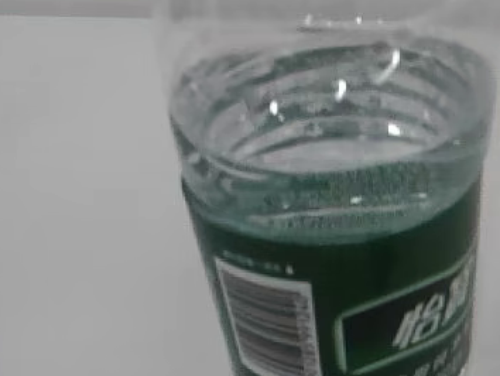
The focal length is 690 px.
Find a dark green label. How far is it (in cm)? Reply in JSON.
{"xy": [348, 335], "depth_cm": 13.1}
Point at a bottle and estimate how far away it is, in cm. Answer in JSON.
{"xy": [363, 311], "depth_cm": 12.7}
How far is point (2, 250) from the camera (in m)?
0.264
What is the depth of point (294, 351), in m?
0.137
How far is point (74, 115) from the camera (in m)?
0.346
